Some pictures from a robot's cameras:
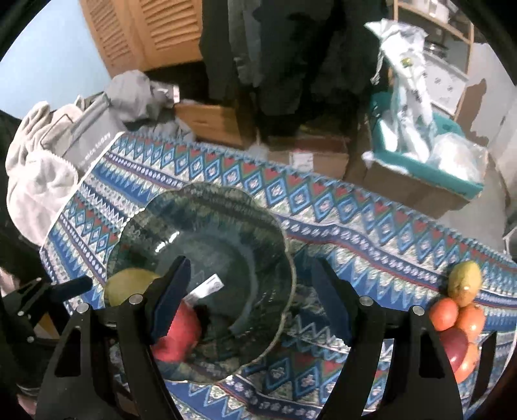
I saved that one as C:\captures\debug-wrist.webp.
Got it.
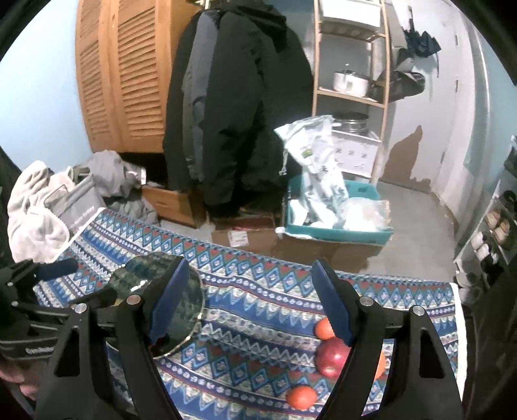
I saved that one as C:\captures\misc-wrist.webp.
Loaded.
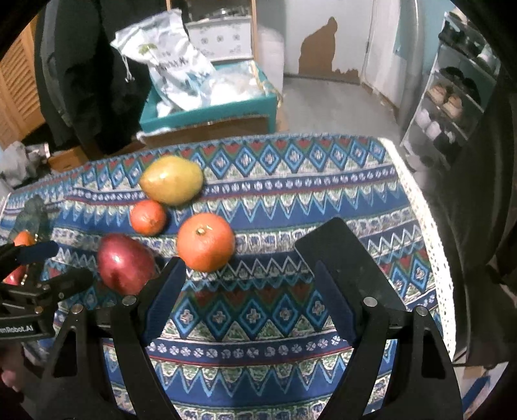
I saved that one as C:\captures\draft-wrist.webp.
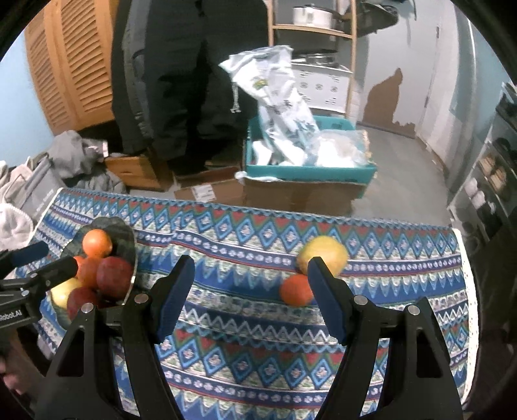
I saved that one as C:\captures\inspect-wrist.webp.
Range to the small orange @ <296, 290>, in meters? ~0.235 m
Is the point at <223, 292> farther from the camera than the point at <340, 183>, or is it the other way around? the point at <340, 183>
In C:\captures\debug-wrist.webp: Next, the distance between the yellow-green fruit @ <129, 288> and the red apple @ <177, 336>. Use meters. ~0.081 m
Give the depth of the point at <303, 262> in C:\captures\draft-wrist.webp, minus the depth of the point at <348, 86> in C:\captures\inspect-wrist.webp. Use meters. -0.310 m
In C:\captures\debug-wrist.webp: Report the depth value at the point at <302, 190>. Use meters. ~0.271 m
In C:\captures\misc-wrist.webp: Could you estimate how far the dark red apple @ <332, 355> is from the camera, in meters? ~0.223 m
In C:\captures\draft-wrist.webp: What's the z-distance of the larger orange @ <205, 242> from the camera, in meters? ~0.185 m
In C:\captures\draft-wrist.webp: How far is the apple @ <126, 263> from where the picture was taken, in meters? ~0.164 m
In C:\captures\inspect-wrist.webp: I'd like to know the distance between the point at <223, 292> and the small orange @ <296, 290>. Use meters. ~0.105 m
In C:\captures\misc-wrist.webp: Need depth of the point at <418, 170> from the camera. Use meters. ~1.274 m
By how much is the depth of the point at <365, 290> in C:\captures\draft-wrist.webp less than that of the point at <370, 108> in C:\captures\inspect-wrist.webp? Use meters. 1.054 m
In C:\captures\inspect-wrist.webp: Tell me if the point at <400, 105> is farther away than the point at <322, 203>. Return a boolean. true
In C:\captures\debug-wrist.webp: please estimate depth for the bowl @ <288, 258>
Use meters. ~0.184 m
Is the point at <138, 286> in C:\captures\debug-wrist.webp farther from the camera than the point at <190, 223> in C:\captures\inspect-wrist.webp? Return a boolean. false
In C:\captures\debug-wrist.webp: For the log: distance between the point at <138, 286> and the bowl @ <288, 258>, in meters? ~0.167 m
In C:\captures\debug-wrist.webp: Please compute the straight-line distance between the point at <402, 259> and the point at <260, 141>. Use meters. ~0.770 m
